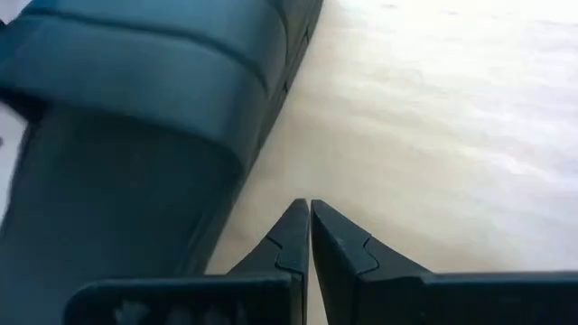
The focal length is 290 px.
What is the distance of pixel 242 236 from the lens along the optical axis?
13.1cm

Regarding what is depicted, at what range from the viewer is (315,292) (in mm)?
121

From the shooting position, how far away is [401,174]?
0.397 feet

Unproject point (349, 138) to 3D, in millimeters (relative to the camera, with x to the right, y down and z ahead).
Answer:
(27, -10, 128)

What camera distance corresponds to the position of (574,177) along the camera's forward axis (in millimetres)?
108

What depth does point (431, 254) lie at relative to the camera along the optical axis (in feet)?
0.37

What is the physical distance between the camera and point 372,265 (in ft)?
0.20

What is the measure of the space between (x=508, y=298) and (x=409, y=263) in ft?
0.09

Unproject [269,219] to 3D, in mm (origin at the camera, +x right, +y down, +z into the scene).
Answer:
(-8, 25, 129)

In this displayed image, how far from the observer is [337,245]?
70 mm

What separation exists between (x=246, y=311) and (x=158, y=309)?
1.0 centimetres

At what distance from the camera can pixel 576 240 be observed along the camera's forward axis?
0.344 ft

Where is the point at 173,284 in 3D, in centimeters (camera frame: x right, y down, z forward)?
(-1.3, 1.4, 3.4)

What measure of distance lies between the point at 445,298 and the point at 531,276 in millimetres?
11

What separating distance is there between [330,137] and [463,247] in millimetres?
68

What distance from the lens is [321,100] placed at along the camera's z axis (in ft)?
0.44

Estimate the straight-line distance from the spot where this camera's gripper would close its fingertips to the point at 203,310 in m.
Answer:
0.08

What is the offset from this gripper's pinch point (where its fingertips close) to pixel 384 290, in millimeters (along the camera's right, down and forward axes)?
(5, 2, -64)
